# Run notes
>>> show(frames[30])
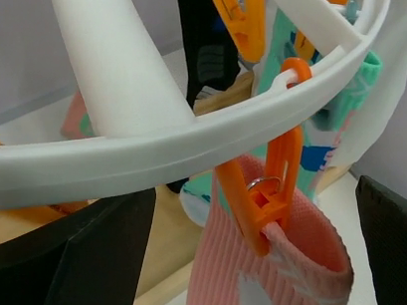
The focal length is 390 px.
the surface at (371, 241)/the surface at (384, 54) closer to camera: surface at (371, 241)
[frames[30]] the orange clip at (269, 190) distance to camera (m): 0.14
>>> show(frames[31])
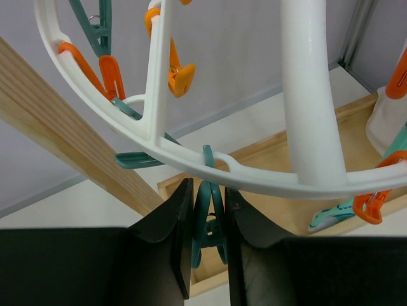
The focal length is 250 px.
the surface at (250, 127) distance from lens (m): 0.64
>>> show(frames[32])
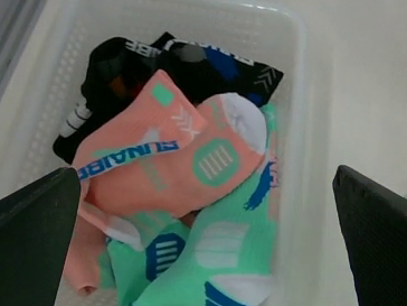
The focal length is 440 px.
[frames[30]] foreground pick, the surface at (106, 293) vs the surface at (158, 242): surface at (106, 293)
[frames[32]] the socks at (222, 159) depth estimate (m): 0.44
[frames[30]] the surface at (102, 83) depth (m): 0.11
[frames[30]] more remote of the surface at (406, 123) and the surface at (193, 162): surface at (406, 123)
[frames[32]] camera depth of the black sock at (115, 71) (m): 0.46
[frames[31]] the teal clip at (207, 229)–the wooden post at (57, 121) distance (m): 0.14
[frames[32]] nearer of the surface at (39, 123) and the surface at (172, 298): surface at (172, 298)
